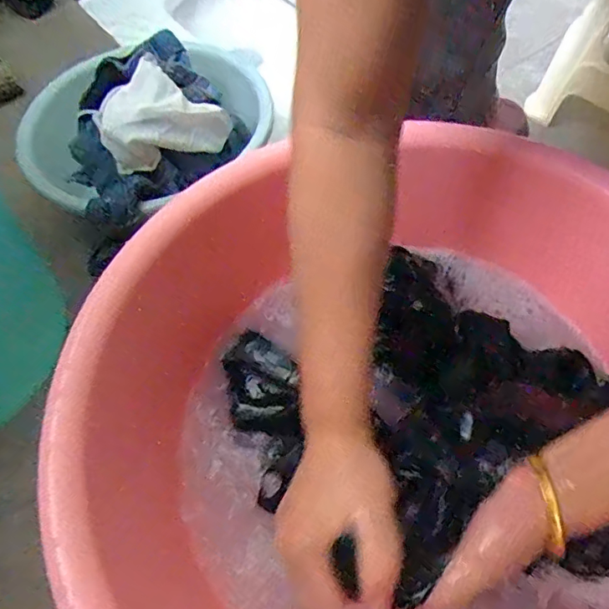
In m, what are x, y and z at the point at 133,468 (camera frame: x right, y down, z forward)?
(-0.123, 0.118, 0.366)

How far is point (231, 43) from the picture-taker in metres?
1.022

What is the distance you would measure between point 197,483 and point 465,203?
1.150 ft

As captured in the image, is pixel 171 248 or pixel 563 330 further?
pixel 563 330

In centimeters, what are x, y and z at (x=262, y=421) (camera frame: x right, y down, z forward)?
(-3.7, 10.3, 44.2)

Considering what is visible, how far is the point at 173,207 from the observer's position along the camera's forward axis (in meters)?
0.415

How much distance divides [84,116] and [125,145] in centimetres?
12.9

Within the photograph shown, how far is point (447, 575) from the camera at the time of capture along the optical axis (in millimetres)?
269

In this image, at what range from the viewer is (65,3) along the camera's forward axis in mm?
976

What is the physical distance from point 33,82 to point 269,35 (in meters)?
0.492

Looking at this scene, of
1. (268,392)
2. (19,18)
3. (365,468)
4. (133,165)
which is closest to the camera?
(365,468)

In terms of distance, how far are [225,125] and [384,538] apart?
460mm

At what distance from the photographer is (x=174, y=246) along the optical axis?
40.7cm

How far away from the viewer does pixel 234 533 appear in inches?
15.88

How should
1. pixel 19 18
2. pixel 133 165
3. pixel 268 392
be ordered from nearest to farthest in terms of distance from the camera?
pixel 268 392 → pixel 133 165 → pixel 19 18

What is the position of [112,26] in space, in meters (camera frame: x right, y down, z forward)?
(-0.332, -0.482, 0.901)

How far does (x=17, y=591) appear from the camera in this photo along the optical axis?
18.29 inches

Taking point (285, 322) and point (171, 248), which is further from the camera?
point (285, 322)

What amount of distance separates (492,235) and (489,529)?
29.0 cm

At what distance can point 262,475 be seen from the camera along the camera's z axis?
1.389ft

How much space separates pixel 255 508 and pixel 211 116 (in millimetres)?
393

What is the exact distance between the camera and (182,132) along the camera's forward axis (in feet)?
1.686

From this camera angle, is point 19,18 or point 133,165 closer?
point 133,165
